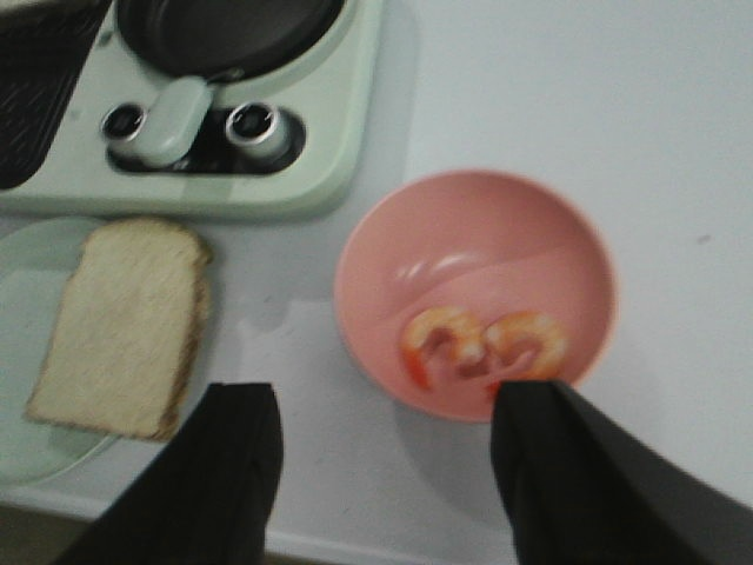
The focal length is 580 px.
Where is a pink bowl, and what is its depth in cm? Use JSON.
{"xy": [487, 241], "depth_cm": 33.0}
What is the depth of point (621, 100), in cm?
36.8
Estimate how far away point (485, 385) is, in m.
0.30
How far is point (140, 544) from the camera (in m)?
0.07
